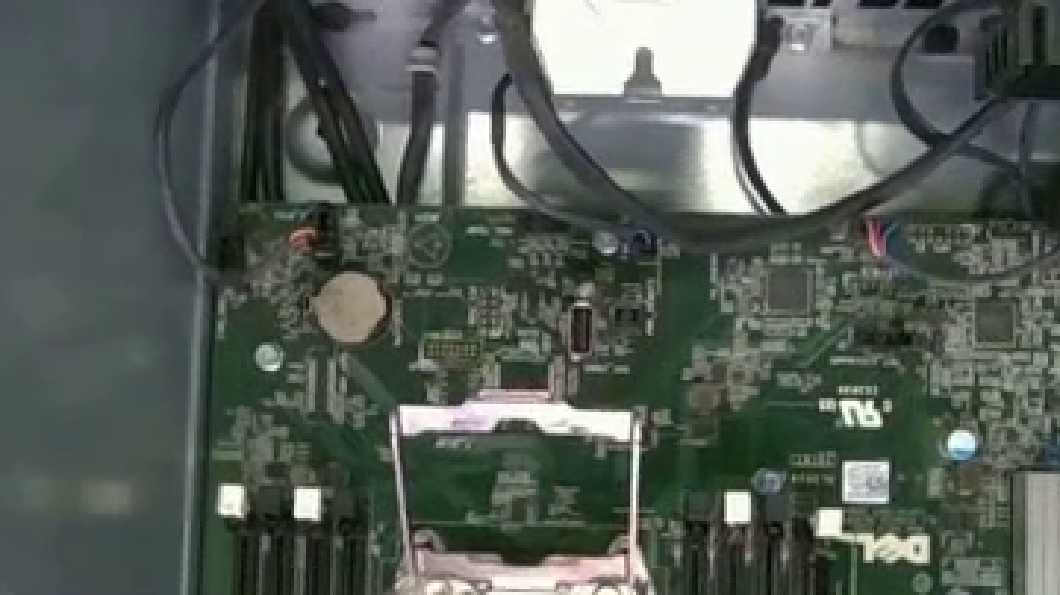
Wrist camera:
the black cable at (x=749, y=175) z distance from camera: 33.6 cm.
